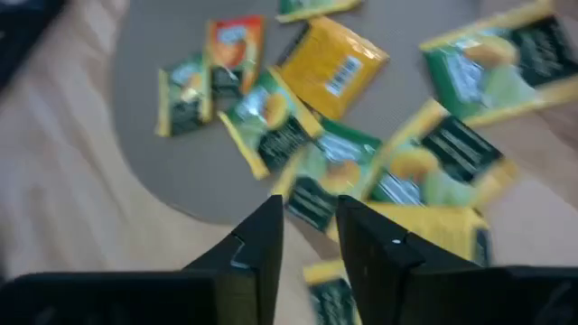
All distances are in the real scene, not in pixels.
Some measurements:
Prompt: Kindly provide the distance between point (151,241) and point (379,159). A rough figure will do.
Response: 8 inches

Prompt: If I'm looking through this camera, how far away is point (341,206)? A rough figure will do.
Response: 4 inches

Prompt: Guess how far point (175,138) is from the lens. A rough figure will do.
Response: 11 inches

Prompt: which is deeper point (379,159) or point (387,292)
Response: point (379,159)

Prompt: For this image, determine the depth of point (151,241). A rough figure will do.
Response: 11 inches

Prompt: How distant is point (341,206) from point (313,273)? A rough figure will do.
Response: 5 inches

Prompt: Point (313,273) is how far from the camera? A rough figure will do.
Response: 8 inches

